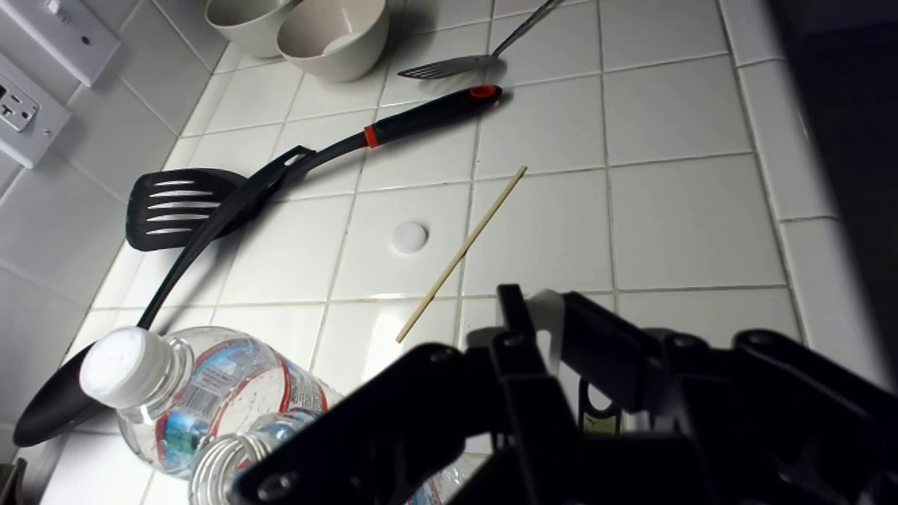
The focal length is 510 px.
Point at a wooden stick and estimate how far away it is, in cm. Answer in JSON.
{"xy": [463, 252], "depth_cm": 40.6}
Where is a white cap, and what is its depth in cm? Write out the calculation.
Pixel: (410, 238)
Edges: (391, 237), (428, 237)
Apparent span = 428 − 391 = 37 px
True span ≈ 3.1 cm
Distance from the camera = focal length × true span / apparent span = 510 × 3.1 / 37 = 42.7 cm
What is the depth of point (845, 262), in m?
0.318
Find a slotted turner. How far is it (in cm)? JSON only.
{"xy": [184, 208], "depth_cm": 48.8}
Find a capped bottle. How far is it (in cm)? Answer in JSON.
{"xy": [231, 393], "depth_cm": 20.6}
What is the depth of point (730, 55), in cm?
43.6
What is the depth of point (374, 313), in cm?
40.1
